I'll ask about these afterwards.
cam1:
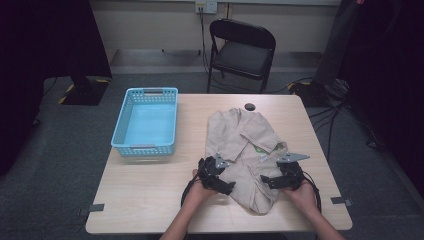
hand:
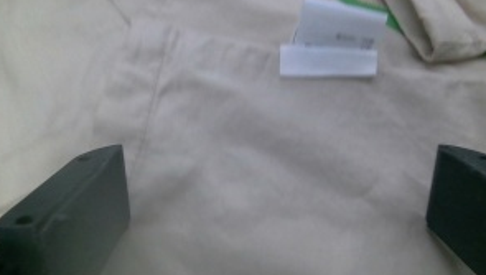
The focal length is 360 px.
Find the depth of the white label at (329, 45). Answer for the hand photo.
~12.0 cm.

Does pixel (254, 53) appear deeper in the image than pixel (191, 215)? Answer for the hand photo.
Yes.

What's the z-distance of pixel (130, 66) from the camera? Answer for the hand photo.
~12.9 cm.

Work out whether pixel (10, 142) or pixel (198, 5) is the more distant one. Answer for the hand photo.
Pixel (198, 5).

